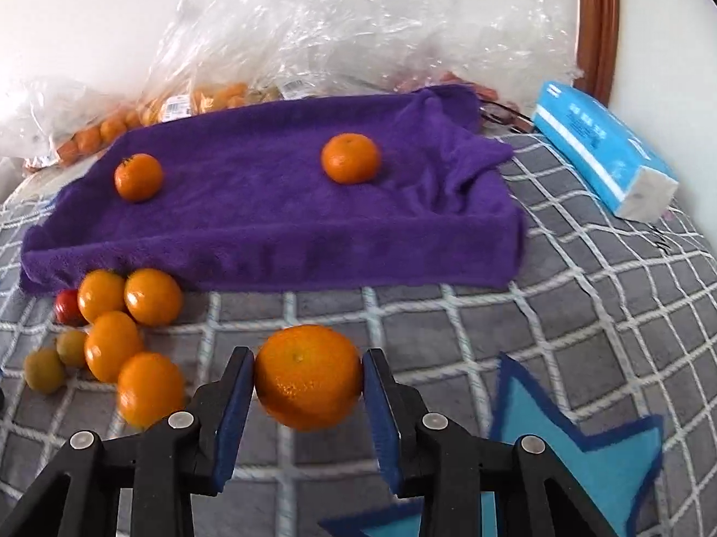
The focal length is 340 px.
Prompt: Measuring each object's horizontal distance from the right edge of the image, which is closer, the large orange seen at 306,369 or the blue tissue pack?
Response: the blue tissue pack

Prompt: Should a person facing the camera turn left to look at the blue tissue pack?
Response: yes

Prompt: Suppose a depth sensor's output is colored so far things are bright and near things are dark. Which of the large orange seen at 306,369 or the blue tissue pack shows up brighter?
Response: the blue tissue pack

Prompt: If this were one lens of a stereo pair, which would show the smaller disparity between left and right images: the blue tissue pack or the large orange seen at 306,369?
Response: the blue tissue pack

